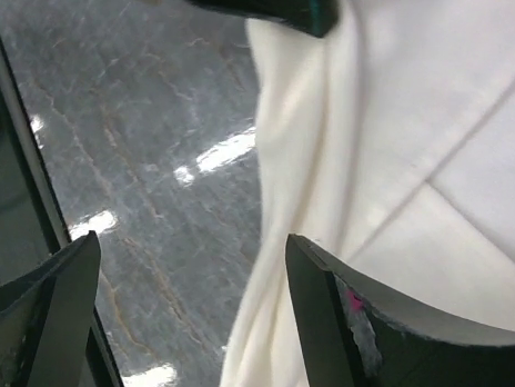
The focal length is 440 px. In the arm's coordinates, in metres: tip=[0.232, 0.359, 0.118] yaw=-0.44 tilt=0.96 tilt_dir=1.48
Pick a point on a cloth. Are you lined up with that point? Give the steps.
Cloth: pixel (405, 146)
Where the gripper would land if it went straight down: (266, 227)
Gap right in the image ≈ 0.066 m
Gap up in the image ≈ 0.040 m
Image right, in the arm's axes = (cos(yaw), sin(yaw)) = (cos(-0.44), sin(-0.44)) = (0.905, -0.426)
Image up, in the arm's axes = (-sin(yaw), cos(yaw)) = (0.426, 0.905)
Move = gap right · image right + gap up · image up = 0.066 · (0.905, -0.426) + 0.040 · (0.426, 0.905) = (0.077, 0.008) m
Goal = tip + move = (0.232, 0.359) + (0.077, 0.008) = (0.309, 0.367) m
Distance to move = √(0.077² + 0.008²) = 0.077 m
Lined up (within 0.02 m)? 0.077 ≥ 0.02, so no
